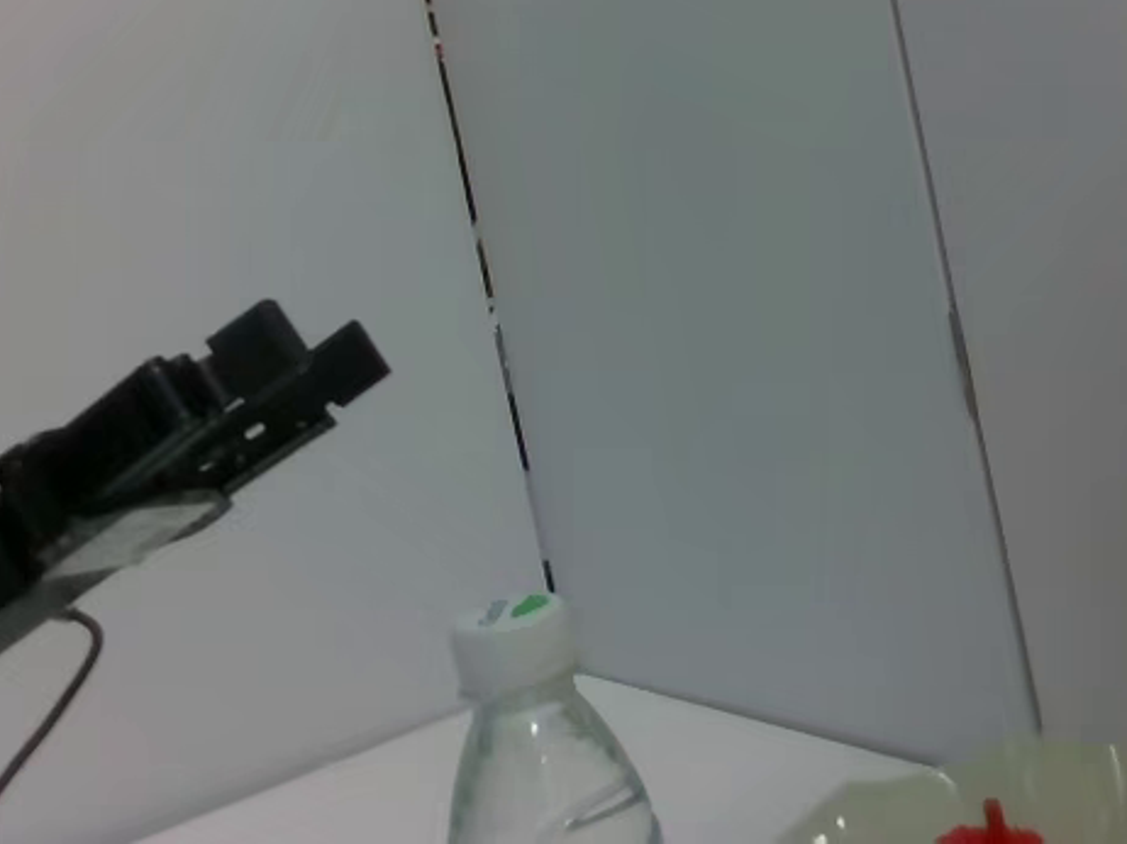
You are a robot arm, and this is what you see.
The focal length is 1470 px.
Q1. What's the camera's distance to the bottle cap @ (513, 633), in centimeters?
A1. 38.6

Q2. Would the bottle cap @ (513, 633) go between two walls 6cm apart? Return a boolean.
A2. true

